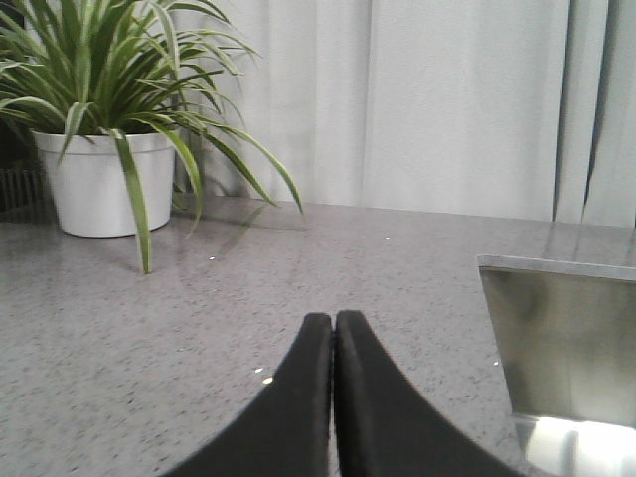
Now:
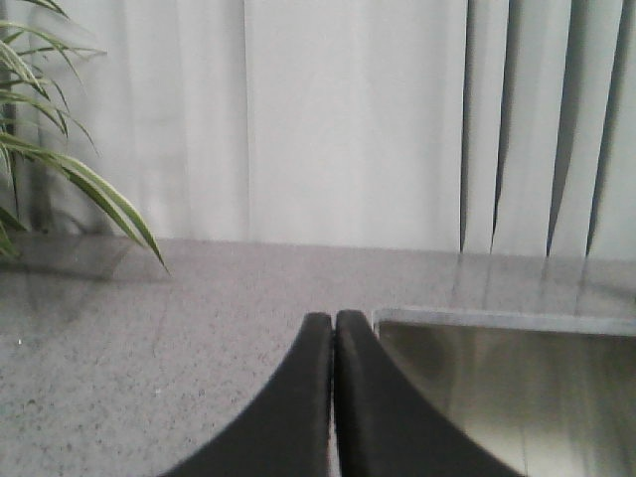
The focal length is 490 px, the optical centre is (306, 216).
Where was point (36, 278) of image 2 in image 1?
[205, 223]
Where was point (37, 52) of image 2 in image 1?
[204, 51]
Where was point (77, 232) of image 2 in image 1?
[221, 194]
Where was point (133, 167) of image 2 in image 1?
[269, 143]
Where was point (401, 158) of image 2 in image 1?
[501, 137]
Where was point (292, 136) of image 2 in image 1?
[404, 117]
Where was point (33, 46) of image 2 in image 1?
[201, 46]
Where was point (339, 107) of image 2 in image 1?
[446, 92]
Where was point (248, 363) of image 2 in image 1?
[380, 280]
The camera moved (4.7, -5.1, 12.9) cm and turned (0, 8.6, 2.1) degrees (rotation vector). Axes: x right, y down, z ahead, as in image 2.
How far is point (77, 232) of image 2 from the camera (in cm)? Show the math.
Match in image 1: (221, 194)
Lens distortion: small
Corrected for the turn = (221, 194) rotated by (0, -8.6, -2.1) degrees = (142, 198)
Parallax in x = 142 - 77 = 65 px
Pixels from centre = 142 - 306 = -164 px
Depth = (focal length * move right - pixels from centre * move ahead) / parallax = (490 * 4.7 - (-164) * 12.9) / 65 = (2303 - (-2115.6)) / 65 = 4418.6 / 65 = 68.0 cm
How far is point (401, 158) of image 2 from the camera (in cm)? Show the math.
Match in image 1: (501, 137)
Lens distortion: small
Corrected for the turn = (501, 137) rotated by (0, -8.6, -2.1) degrees = (417, 135)
Parallax in y = 135 - 158 = -23 px
Pixels from centre = 135 - 216 = -81 px
Depth = (focal length * move down - pixels from centre * move ahead) / parallax = (490 * (-5.1) - (-81) * 12.9) / (-23) = (-2499 - (-1044.9)) / (-23) = -1454.1 / (-23) = 63.2 cm
